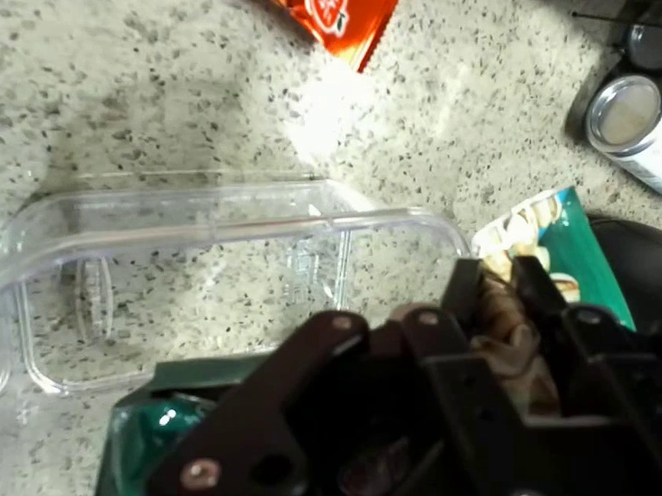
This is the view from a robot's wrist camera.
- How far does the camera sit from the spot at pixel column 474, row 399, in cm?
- 9.1 cm
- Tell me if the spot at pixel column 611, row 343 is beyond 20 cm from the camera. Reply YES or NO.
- NO
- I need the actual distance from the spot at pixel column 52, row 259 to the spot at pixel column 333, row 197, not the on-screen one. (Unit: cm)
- 12.7 cm
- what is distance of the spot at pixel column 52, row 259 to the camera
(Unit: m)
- 0.248 m
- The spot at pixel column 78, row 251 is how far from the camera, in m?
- 0.251 m
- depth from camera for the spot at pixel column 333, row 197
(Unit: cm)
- 29.4 cm
